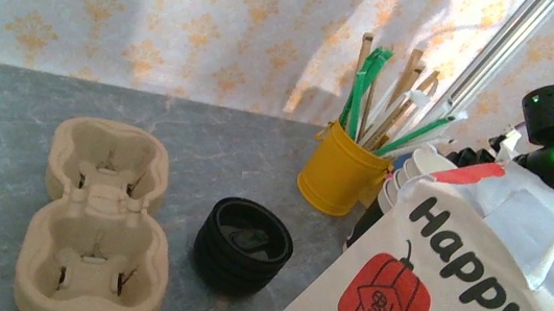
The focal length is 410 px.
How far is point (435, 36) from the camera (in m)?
0.736
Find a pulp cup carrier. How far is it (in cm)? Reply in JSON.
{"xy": [94, 228], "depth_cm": 33.6}
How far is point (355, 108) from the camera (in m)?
0.508
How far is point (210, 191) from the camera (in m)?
0.514
